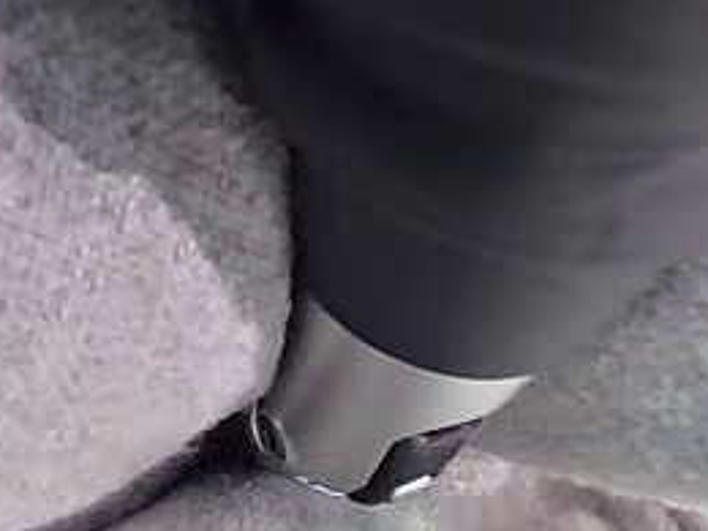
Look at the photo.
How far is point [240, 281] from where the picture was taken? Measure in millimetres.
around 70 millimetres
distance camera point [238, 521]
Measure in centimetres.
around 8.6 centimetres
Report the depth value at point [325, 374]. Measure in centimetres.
around 7.8 centimetres
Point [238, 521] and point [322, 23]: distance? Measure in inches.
around 2.0 inches
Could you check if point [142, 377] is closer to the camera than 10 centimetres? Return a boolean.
true
